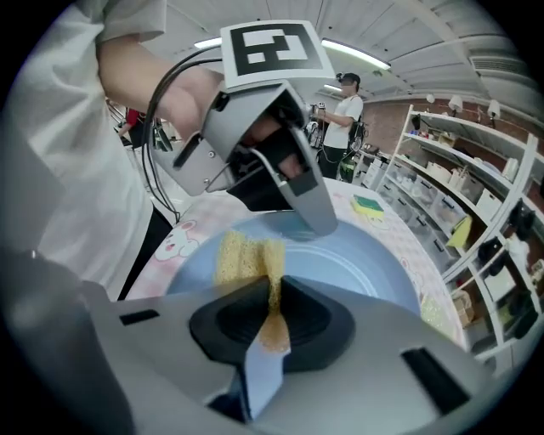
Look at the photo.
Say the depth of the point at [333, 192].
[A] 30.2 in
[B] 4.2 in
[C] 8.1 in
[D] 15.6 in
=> [D] 15.6 in
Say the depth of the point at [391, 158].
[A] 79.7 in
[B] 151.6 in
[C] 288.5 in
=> [A] 79.7 in
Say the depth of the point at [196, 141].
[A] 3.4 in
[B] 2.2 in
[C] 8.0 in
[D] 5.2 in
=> [A] 3.4 in
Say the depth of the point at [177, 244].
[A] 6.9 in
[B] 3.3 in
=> [A] 6.9 in
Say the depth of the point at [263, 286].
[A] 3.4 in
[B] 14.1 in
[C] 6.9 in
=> [A] 3.4 in
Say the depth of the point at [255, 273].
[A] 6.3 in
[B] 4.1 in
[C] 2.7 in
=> [B] 4.1 in
